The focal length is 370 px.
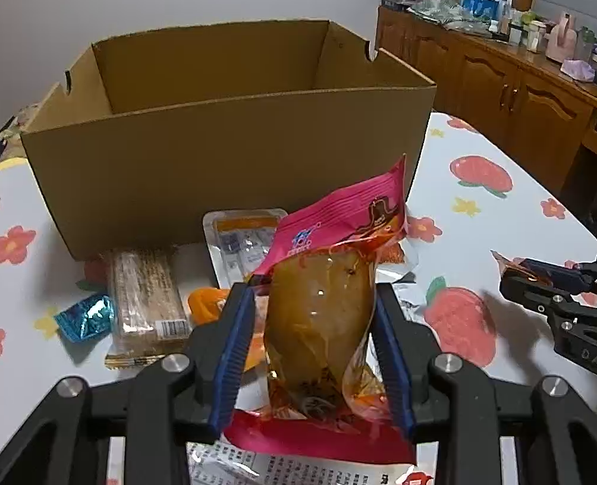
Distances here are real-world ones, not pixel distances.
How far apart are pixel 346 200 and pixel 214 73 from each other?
1.155ft

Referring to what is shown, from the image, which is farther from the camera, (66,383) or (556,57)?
(556,57)

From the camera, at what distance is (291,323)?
105mm

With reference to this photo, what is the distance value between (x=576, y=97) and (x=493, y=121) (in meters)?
0.458

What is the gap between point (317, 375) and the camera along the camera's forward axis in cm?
10.2

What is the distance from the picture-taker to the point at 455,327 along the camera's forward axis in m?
0.240

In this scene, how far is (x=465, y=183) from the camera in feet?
1.201

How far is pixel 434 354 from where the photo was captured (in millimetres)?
84

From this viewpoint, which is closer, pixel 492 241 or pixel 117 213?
pixel 117 213

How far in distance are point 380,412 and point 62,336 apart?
0.226 metres

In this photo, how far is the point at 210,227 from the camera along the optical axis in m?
0.263

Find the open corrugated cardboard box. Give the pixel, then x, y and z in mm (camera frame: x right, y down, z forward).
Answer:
(228, 138), at (-46, -67, 227)

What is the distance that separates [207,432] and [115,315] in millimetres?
164

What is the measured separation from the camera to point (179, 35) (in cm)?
36.1

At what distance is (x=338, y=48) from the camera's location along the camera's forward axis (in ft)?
1.262

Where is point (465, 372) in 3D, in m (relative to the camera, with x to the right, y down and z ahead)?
(0.038, 0.031, 0.075)

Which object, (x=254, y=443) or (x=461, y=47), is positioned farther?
(x=461, y=47)

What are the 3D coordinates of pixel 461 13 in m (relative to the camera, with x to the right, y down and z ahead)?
(0.853, -1.171, 1.488)

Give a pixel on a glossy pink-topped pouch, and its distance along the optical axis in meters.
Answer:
(323,304), 0.107 meters
